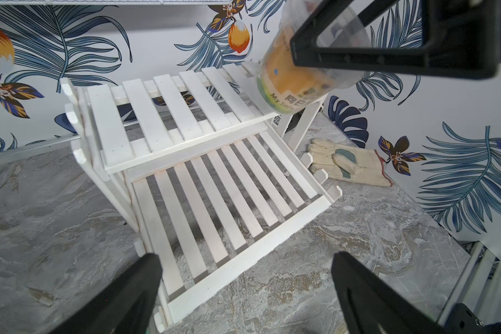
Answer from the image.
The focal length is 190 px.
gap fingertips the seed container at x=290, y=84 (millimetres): 134
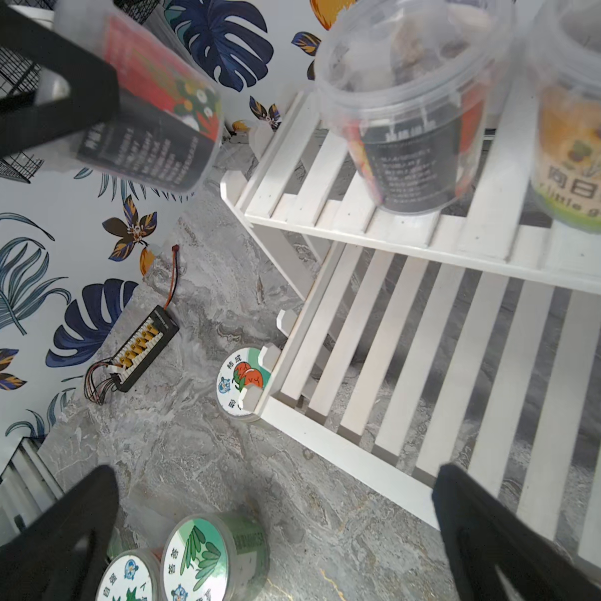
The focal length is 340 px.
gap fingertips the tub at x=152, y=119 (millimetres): 134
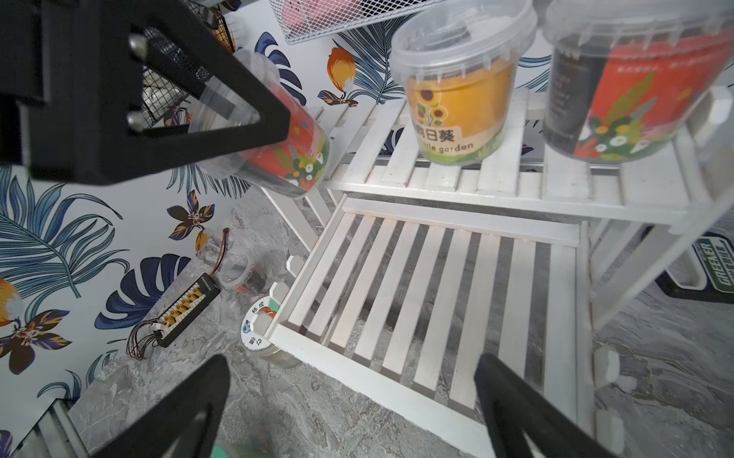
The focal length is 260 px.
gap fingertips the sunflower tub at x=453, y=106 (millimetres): 124
